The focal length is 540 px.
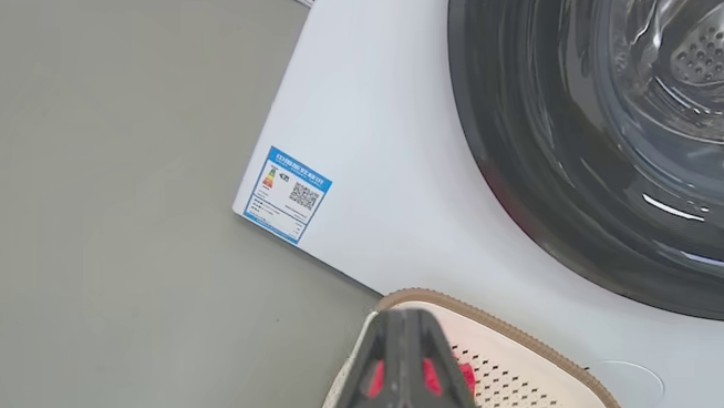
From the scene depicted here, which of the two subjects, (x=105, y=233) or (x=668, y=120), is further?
(x=105, y=233)

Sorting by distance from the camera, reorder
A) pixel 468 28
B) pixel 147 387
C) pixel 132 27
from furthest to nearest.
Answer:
1. pixel 132 27
2. pixel 147 387
3. pixel 468 28

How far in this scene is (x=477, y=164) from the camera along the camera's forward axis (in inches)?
17.48

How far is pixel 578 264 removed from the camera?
47.4 cm

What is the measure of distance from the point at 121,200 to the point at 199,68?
24.9 cm

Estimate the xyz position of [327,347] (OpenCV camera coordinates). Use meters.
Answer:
(-0.038, 0.153, 0.574)

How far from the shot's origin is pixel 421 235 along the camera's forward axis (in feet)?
1.80

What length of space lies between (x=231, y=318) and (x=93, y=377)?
13.3 cm

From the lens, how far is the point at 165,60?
749 mm

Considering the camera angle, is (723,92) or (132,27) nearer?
(723,92)

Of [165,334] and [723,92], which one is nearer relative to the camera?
[723,92]

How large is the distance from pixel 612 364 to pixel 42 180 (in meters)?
0.64

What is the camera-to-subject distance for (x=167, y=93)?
0.71 m

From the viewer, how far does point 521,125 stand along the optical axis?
0.41m

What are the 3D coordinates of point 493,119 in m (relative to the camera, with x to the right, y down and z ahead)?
(0.100, -0.065, 0.414)

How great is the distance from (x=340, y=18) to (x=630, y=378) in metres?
0.50

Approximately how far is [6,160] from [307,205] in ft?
0.99

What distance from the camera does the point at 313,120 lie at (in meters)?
0.50

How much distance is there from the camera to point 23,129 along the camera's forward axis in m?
0.60

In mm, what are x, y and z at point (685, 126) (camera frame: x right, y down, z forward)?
(262, -63, 424)

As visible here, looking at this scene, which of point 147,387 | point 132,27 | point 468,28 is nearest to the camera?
point 468,28

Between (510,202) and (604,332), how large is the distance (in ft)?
0.69

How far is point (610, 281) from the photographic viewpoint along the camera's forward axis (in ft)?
1.55
